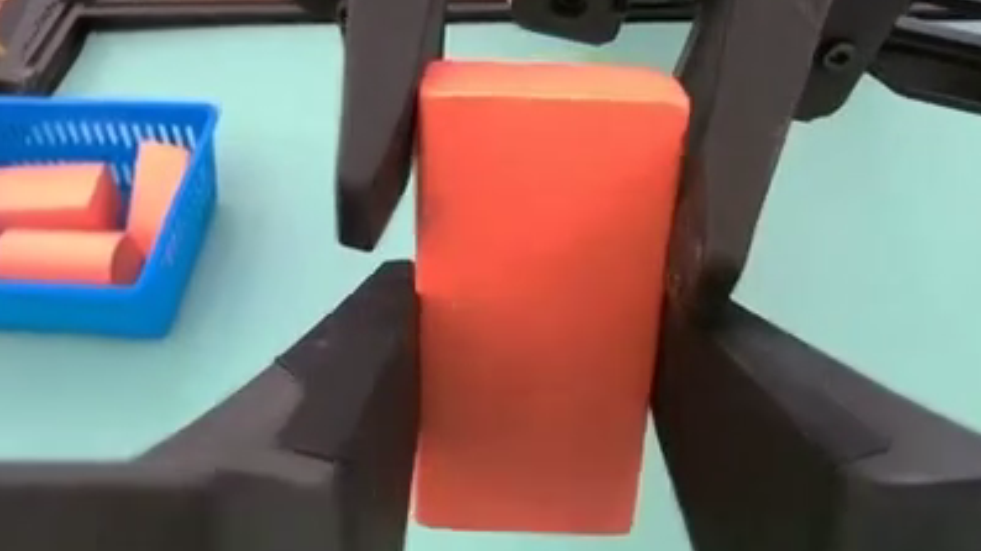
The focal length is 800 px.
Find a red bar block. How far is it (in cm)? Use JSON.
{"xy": [547, 137], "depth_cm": 10.1}
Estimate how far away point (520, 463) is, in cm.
11.0
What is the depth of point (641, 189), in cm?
10.0
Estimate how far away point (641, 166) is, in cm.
10.0
